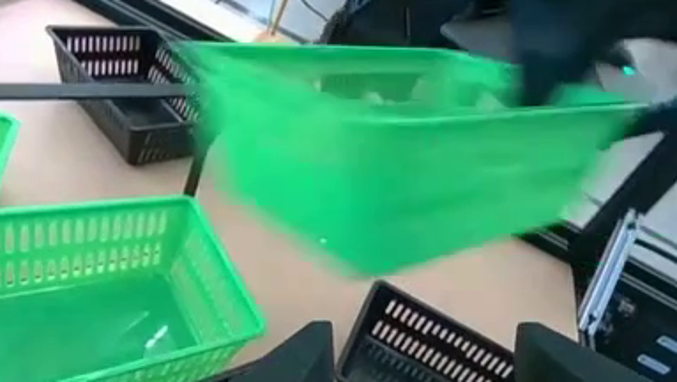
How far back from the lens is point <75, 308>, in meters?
0.36 meters
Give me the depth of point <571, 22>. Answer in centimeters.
24 centimeters
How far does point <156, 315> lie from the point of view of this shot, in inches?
15 inches
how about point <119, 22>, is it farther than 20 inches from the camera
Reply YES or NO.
YES
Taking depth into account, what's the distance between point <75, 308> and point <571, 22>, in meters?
0.32 meters
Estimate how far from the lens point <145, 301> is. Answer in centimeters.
38 centimeters
